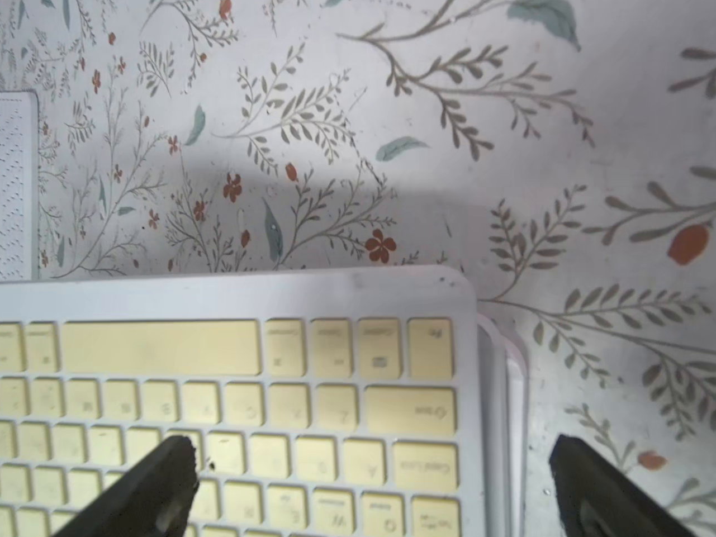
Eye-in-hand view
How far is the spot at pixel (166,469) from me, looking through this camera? Approx. 0.090 m
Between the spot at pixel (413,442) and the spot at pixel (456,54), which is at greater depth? The spot at pixel (456,54)
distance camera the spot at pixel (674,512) Approx. 0.109 m
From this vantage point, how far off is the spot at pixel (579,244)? Approx. 0.116 m
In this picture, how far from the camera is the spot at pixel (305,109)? Approx. 0.180 m
